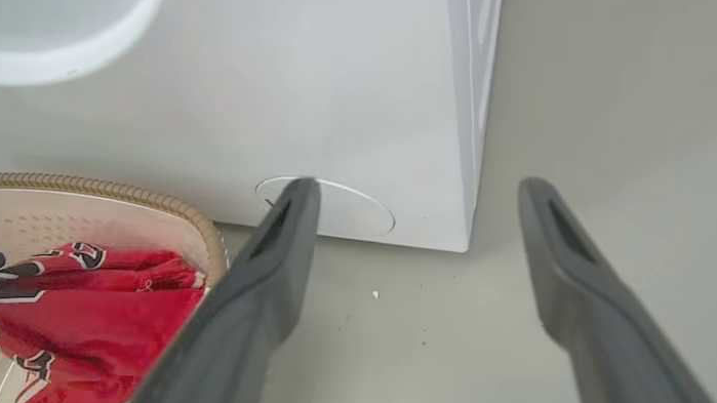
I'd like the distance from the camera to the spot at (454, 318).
It's roughly 17.8 inches from the lens.
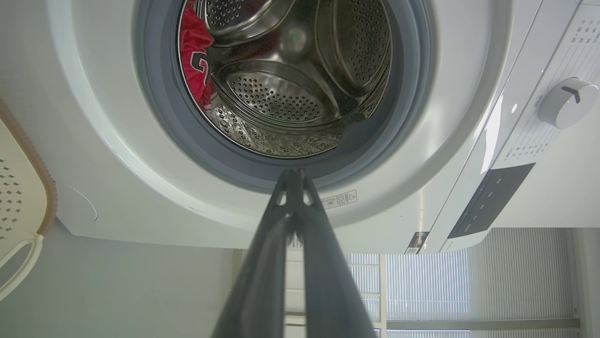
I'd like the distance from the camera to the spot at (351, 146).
It's roughly 14.3 inches from the lens.
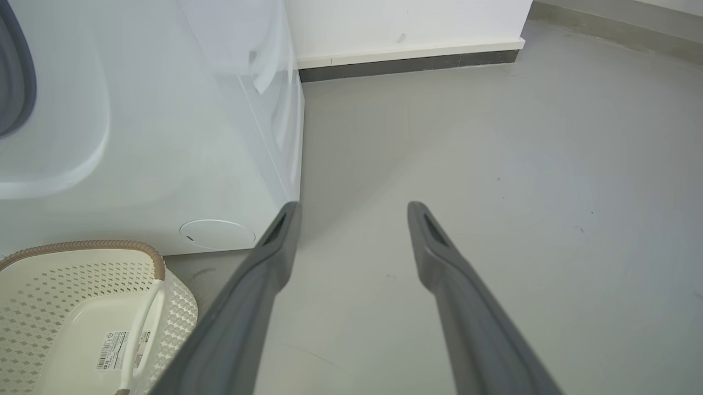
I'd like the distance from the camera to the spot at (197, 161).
It's roughly 12.0 inches from the lens.
